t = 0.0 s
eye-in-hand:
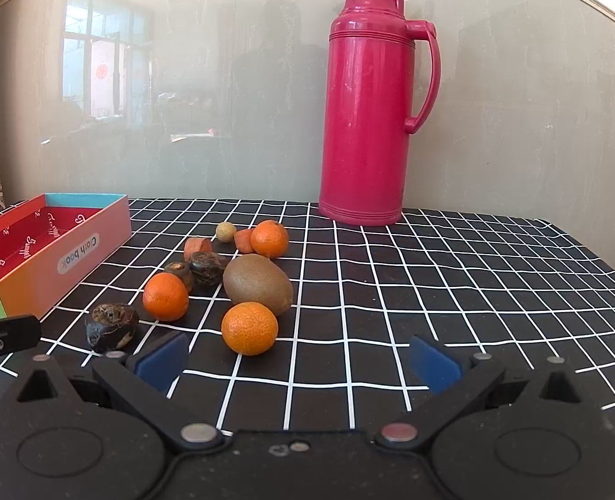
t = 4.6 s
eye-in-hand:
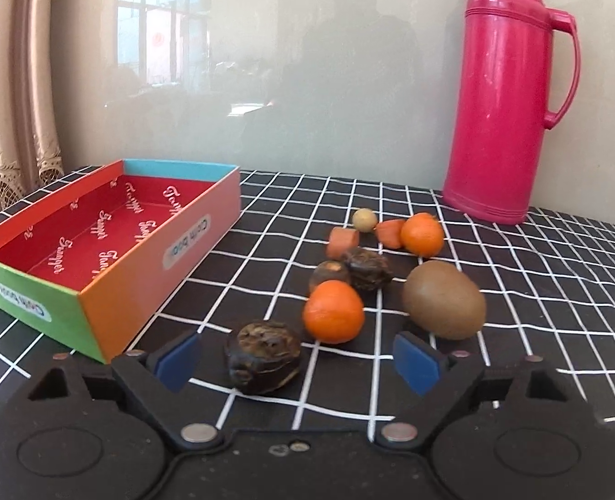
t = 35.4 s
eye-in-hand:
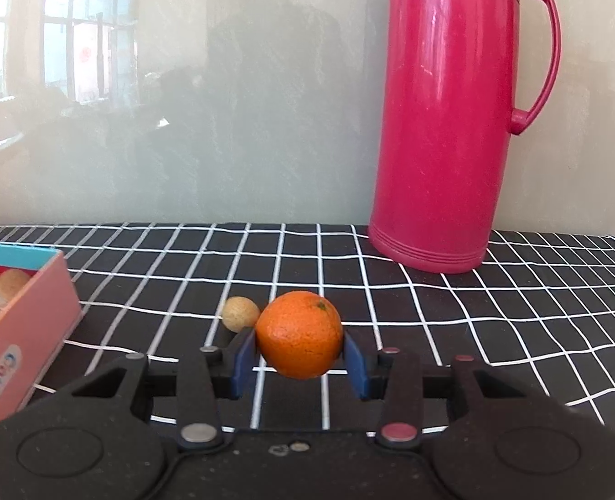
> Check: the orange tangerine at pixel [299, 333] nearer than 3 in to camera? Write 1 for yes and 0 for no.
0
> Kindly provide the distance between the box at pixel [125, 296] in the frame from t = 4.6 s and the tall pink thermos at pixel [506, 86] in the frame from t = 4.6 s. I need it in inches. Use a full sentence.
The 3D distance between the box at pixel [125, 296] in the frame from t = 4.6 s and the tall pink thermos at pixel [506, 86] in the frame from t = 4.6 s comes to 18.0 in.
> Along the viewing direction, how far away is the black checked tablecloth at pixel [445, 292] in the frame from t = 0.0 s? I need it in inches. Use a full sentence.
The photo places the black checked tablecloth at pixel [445, 292] in the frame from t = 0.0 s at a depth of 13.1 in.
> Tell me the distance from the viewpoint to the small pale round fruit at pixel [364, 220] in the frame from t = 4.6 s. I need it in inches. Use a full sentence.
The small pale round fruit at pixel [364, 220] in the frame from t = 4.6 s is at a depth of 13.6 in.
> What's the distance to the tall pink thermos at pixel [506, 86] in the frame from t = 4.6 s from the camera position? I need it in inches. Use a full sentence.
The photo places the tall pink thermos at pixel [506, 86] in the frame from t = 4.6 s at a depth of 13.2 in.
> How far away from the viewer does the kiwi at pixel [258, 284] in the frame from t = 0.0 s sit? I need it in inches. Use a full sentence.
The kiwi at pixel [258, 284] in the frame from t = 0.0 s appears at a camera distance of 10.3 in.
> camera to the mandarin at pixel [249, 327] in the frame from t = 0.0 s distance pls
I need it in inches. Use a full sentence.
The camera depth at the mandarin at pixel [249, 327] in the frame from t = 0.0 s is 8.9 in.
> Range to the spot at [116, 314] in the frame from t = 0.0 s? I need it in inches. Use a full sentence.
From the lens, the spot at [116, 314] in the frame from t = 0.0 s is about 8.7 in away.
